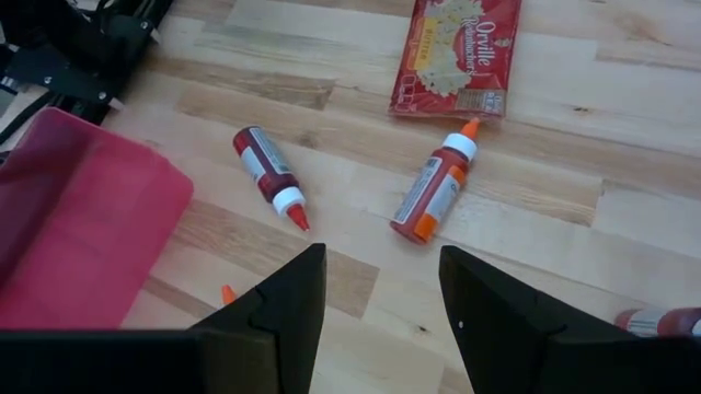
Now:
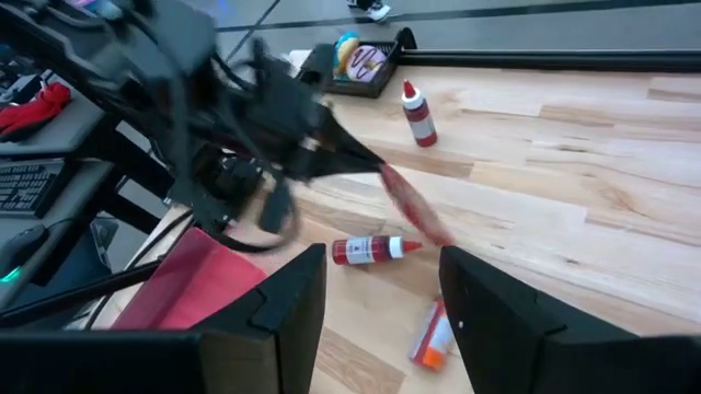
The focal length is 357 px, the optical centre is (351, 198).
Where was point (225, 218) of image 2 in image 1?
[102, 97]
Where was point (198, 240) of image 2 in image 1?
[64, 128]
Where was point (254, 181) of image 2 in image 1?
[141, 45]
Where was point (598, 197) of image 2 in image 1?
[610, 28]
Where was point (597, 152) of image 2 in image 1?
out of view
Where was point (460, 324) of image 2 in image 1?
on the gripper
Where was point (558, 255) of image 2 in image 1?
[563, 104]
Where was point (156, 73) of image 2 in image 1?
moved
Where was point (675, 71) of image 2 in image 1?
out of view
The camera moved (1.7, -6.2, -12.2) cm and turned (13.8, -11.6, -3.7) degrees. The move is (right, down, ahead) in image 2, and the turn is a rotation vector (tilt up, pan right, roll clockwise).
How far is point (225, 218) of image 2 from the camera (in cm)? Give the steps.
In image 1: (102, 97)
Lens distortion: small
With the camera's turn undone = (102, 97) rotated by (-13.8, 11.6, 3.7) degrees = (208, 180)
Disparity in y = 180 - 218 = -38 px
Pixels from centre = 180 - 198 = -18 px
Depth = (focal length * move down - pixels from centre * move ahead) / disparity = (357 * (-6.2) - (-18) * (-12.2)) / (-38) = (-2213.4 - 219.6) / (-38) = -2433 / (-38) = 64.0 cm
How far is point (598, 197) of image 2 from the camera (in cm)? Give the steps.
In image 1: (610, 28)
Lens distortion: small
With the camera's turn undone = (610, 28) rotated by (-13.8, 11.6, 3.7) degrees = (720, 124)
Disparity in x = 720 - 598 = 122 px
Pixels from centre = 720 - 351 = 369 px
Depth = (focal length * move right - pixels from centre * move ahead) / disparity = (357 * 1.7 - 369 * (-12.2)) / 122 = (606.9 - (-4501.8)) / 122 = 5108.7 / 122 = 41.9 cm
